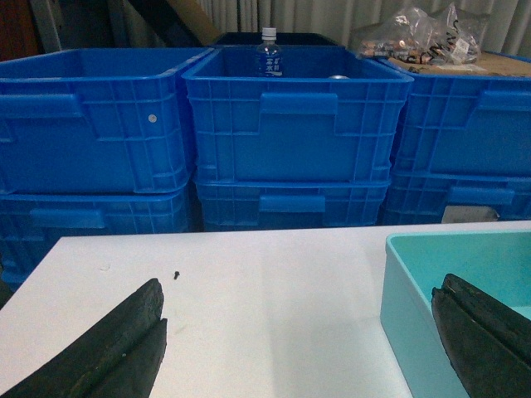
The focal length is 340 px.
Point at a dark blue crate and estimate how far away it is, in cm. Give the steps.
Position in the image: (465, 124)
Edges: (453, 173), (458, 76)
Apparent size = sqrt((458 - 453)^2 + (173 - 76)^2) = 97 px
True size ≈ 16.0 cm
Depth = focal length * true size / apparent size = 340 * 16.0 / 97 = 56.1 cm
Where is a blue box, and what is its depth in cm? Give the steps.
Position in the image: (241, 206)
Edges: (202, 205), (378, 207)
Apparent size = sqrt((378 - 202)^2 + (207 - 205)^2) = 176 px
True size ≈ 28.9 cm
Depth = focal length * true size / apparent size = 340 * 28.9 / 176 = 55.8 cm
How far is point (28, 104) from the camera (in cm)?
41.4
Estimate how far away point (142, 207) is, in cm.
49.4
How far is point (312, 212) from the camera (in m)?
0.552
